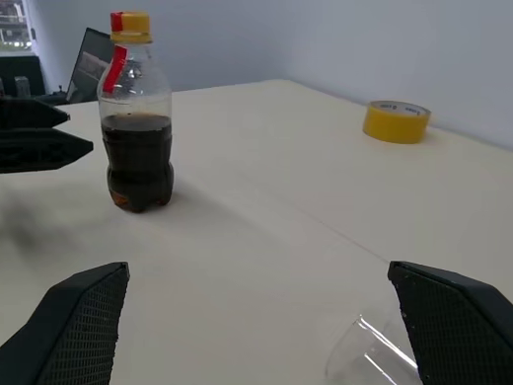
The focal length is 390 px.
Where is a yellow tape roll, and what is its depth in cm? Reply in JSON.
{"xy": [395, 122], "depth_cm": 54.5}
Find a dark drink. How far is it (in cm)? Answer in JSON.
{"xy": [138, 138], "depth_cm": 30.8}
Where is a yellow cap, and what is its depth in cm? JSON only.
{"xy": [129, 25], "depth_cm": 27.9}
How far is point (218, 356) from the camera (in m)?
0.207
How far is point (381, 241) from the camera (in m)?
0.317
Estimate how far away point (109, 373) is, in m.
0.086
